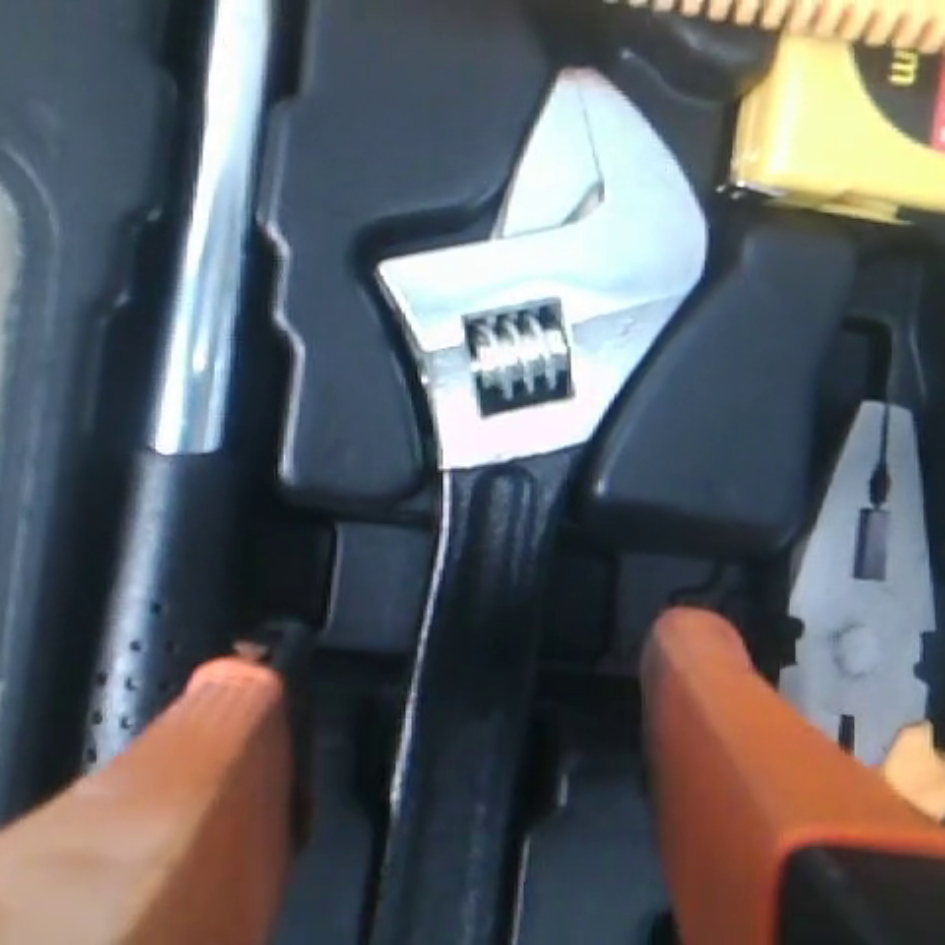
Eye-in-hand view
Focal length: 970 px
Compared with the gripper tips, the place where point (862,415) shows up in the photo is higher.
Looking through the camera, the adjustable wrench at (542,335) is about 12 cm away.
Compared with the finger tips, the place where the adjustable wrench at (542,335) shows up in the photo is higher.
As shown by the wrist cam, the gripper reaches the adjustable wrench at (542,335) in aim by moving up.
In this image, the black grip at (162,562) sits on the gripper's left.
